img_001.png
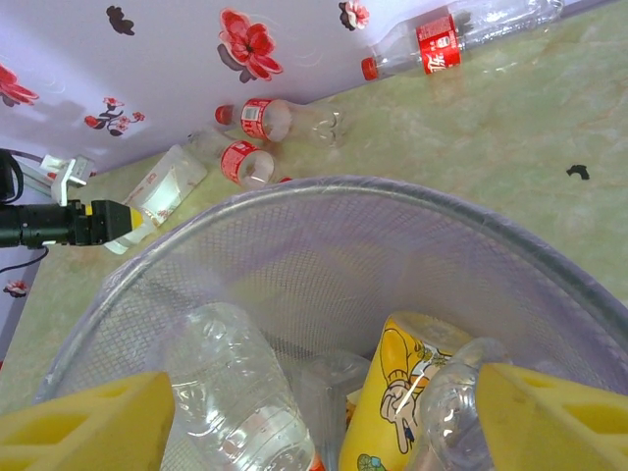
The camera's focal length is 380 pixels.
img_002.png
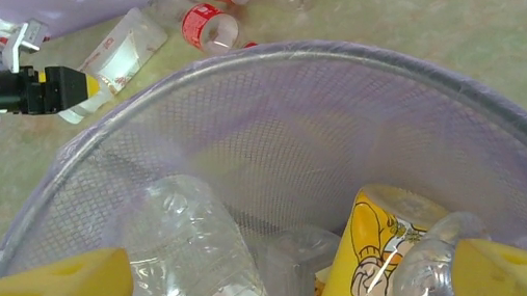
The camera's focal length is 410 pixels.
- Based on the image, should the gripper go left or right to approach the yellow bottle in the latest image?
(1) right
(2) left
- (1) right
